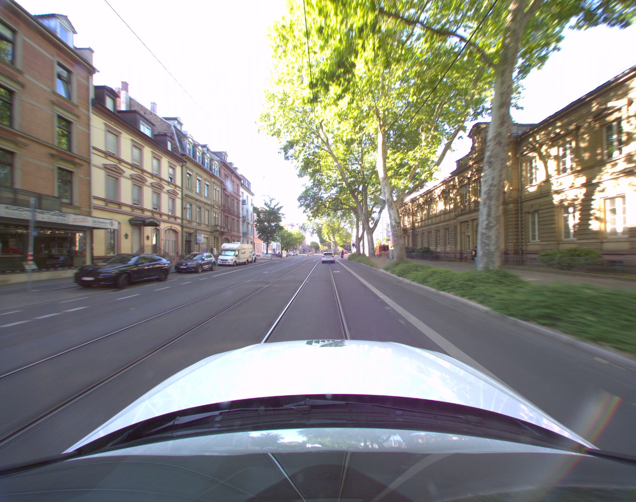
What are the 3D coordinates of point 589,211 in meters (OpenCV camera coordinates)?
(15.99, -2.27, 14.25)

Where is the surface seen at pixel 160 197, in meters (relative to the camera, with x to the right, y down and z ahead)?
(-16.58, -5.26, 24.41)

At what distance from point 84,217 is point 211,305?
47.0 feet

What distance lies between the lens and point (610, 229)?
13801 millimetres

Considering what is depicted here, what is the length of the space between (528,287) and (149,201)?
91.7ft

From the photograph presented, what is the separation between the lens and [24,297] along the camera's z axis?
8.96 metres

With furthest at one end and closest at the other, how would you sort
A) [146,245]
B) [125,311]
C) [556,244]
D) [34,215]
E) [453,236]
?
[453,236], [146,245], [556,244], [34,215], [125,311]

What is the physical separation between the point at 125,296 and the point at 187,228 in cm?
2228

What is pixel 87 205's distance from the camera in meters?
16.8

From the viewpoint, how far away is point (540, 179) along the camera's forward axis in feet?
57.5

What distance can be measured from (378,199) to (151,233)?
2454 centimetres

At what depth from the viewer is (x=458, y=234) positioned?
88.2 ft

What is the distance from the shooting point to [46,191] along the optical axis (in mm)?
14218

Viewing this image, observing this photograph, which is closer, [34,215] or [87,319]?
[87,319]

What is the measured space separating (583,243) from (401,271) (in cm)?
1172

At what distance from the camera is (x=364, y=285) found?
10.3 m

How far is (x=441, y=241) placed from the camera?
32.3 m

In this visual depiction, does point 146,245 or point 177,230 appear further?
point 177,230

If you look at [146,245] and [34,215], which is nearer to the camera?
[34,215]

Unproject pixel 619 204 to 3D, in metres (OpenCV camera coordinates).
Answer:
(17.85, -2.69, 14.29)

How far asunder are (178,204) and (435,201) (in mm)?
33369

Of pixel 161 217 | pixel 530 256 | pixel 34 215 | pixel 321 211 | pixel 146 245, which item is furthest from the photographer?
pixel 321 211

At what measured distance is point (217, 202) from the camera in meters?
37.3
